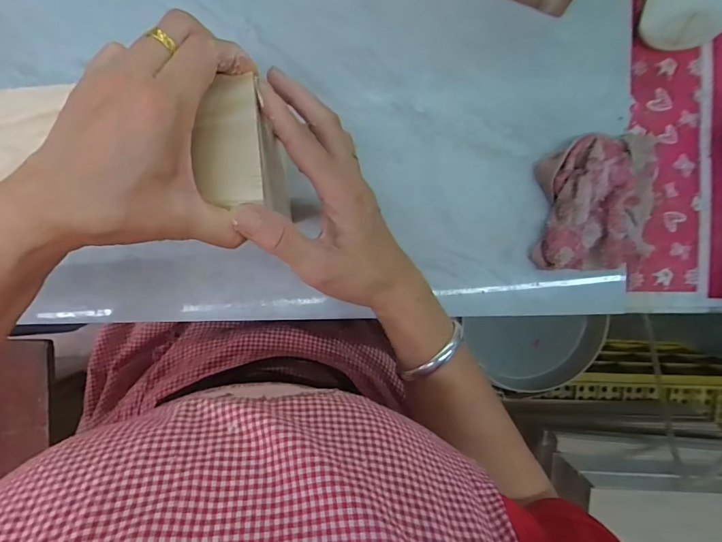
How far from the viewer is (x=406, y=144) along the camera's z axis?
1.234ft

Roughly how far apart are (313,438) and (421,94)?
0.987 ft

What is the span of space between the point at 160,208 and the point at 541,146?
314 millimetres

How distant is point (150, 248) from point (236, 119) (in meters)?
0.17

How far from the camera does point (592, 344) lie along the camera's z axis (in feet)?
2.37

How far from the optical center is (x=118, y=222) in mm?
216

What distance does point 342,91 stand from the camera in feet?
1.22

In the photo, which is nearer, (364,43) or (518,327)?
(364,43)

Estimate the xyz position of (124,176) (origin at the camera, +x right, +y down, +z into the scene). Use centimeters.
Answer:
(-11.8, -4.8, 21.1)

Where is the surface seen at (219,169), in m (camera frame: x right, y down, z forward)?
(-0.087, -0.062, 0.260)

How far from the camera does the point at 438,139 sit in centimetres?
37.5

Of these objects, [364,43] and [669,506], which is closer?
[364,43]

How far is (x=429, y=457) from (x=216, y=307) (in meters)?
0.24

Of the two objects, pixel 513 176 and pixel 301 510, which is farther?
pixel 513 176

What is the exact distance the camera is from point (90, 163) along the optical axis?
20.7 centimetres

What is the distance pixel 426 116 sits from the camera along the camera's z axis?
373 millimetres

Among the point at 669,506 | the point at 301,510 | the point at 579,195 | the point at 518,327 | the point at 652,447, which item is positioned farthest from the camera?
the point at 518,327

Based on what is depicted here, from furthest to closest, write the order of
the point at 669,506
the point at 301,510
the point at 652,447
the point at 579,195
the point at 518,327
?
the point at 518,327, the point at 652,447, the point at 669,506, the point at 579,195, the point at 301,510

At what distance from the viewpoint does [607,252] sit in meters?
0.37

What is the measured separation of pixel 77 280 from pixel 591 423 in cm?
75.7

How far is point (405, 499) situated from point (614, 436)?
59.9cm

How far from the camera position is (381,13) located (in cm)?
36.4

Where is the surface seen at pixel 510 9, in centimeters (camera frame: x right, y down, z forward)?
(13.2, -23.2, 37.2)
